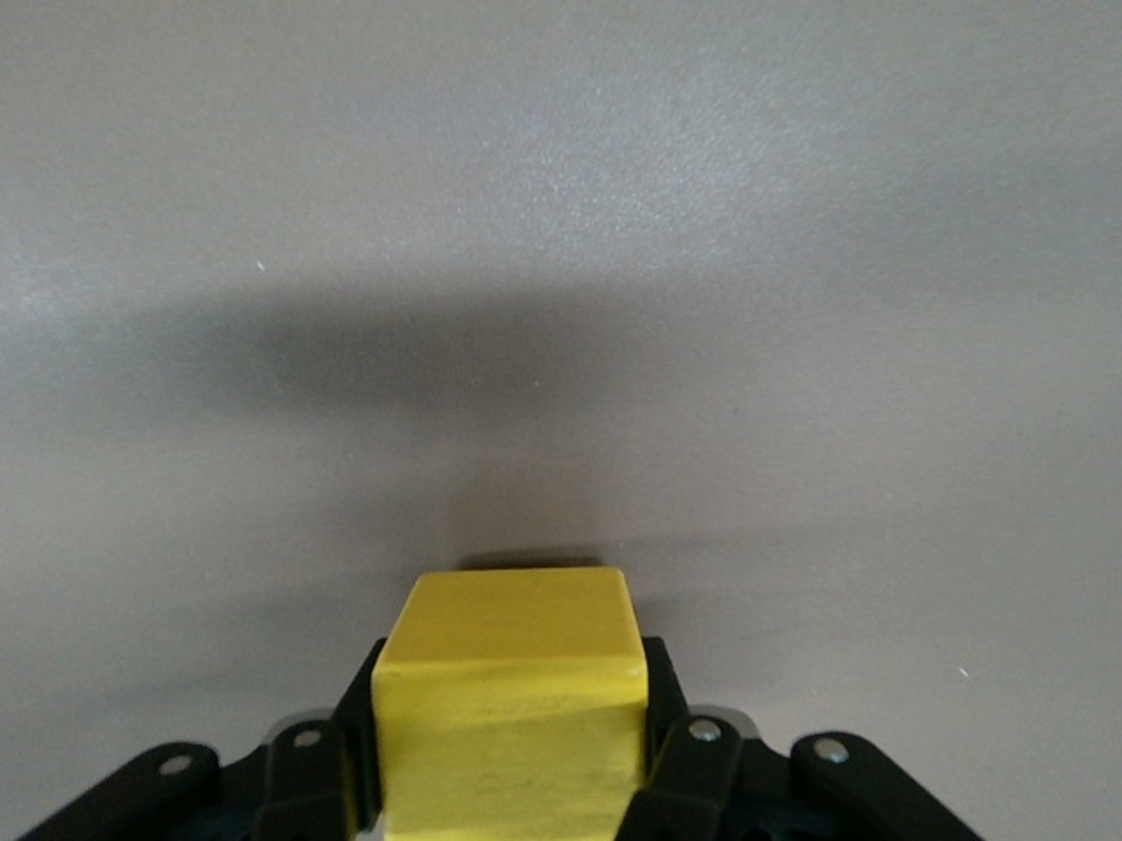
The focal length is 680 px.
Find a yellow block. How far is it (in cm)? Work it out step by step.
Position in the image: (512, 670)
Edges: (374, 704), (646, 704)
Apparent size = 646 - 374 = 272 px
Physical size ≈ 5.0 cm
Depth = focal length · physical size / apparent size = 680 · 5.0 / 272 = 12.5 cm
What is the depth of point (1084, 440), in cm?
17.1
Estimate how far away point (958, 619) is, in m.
0.18
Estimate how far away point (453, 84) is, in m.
0.15
